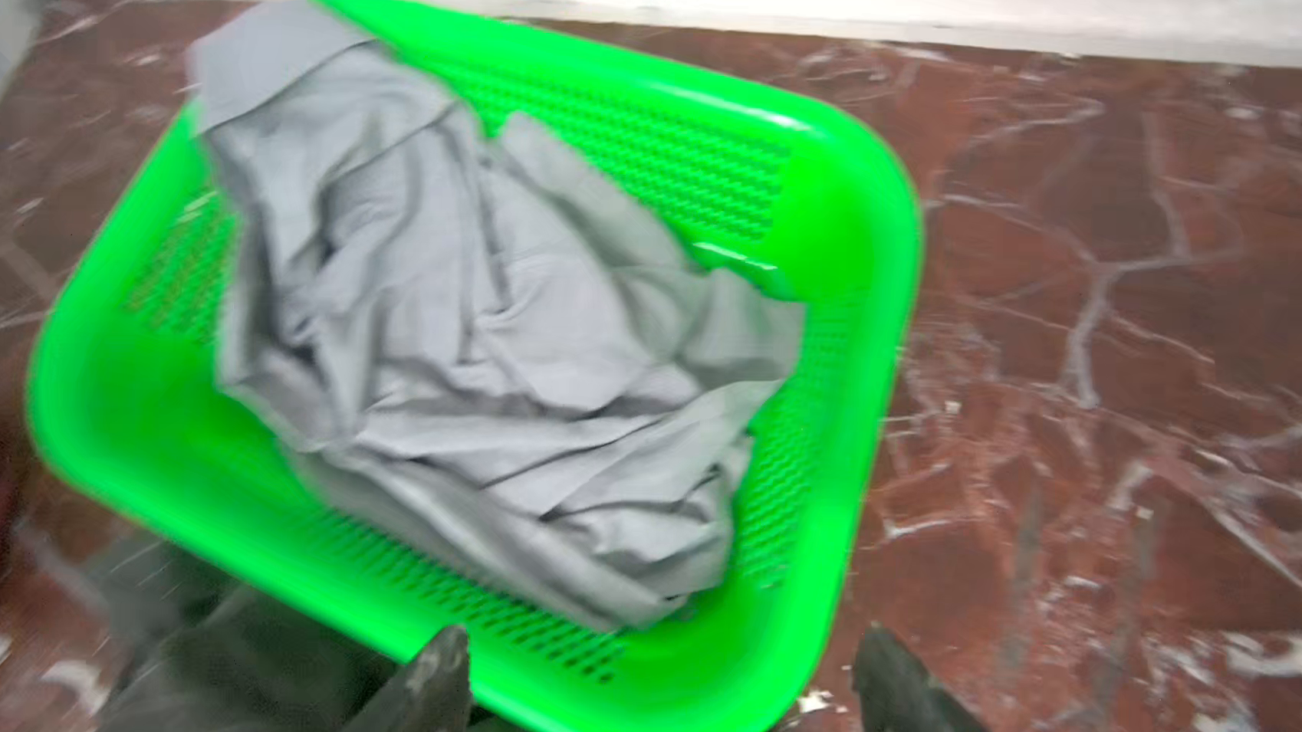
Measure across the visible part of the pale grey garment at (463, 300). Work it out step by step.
True size: about 22.4 cm
Edges: (352, 513), (551, 133)
Apparent size = sqrt((551 - 352)^2 + (513 - 133)^2) = 429 px
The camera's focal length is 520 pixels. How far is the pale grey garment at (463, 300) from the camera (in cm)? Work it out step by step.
Depth = focal length * true size / apparent size = 520 * 22.4 / 429 = 27.2 cm
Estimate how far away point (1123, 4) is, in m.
0.352
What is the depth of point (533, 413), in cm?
29.1
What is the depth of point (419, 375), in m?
0.296
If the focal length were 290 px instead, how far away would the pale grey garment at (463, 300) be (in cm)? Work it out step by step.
Depth = focal length * true size / apparent size = 290 * 22.4 / 429 = 15.1 cm
